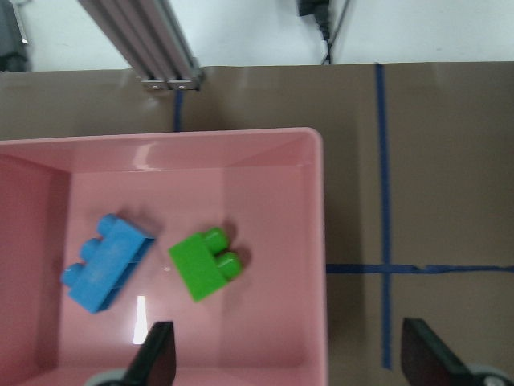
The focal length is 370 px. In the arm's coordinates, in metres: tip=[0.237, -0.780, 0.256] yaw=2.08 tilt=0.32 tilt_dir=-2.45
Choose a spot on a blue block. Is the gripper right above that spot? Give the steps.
Blue block: at (113, 256)
Spot straight below the gripper: (286, 293)
Offset right in the picture ≈ -0.179 m
Offset up in the picture ≈ 0.043 m
Picture right, in the arm's axes = (cos(yaw), sin(yaw)) = (cos(2.08), sin(2.08)) = (-0.487, 0.873)
Picture up, in the arm's axes = (-sin(yaw), cos(yaw)) = (-0.873, -0.487)
Move = offset right × picture right + offset up × picture up = -0.179 × (-0.487, 0.873) + 0.043 × (-0.873, -0.487) = (0.050, -0.177) m
New position = tip + move = (0.237, -0.780) + (0.050, -0.177) = (0.287, -0.957) m
Distance to move = √(0.050² + (-0.177)²) = 0.184 m
Lined up (within 0.02 m)? 0.184 ≥ 0.02, so no
